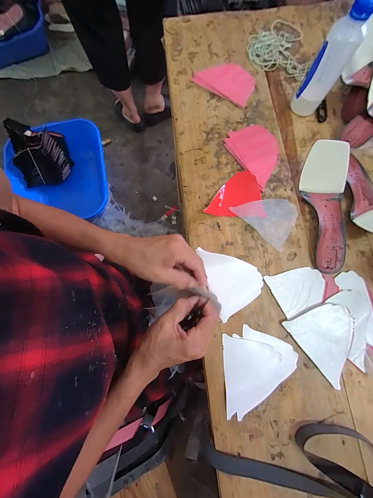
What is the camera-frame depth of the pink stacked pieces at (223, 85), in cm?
46.4
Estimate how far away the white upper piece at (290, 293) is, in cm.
37.3
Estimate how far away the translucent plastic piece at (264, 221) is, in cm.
40.2
